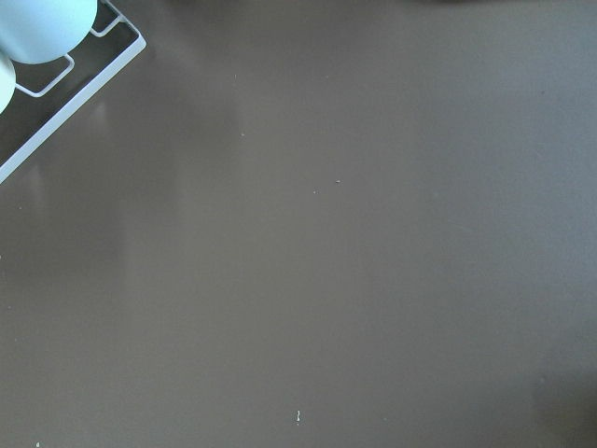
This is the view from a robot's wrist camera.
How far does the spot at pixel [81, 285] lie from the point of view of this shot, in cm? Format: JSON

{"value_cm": 35.7}

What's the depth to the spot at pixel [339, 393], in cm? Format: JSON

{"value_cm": 35.0}

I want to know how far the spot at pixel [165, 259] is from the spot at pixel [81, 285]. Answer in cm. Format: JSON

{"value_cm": 7.2}

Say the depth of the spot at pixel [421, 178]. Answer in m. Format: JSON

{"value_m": 0.370}

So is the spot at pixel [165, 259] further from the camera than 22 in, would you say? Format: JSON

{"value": false}

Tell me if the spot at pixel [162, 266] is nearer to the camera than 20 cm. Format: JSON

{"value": false}

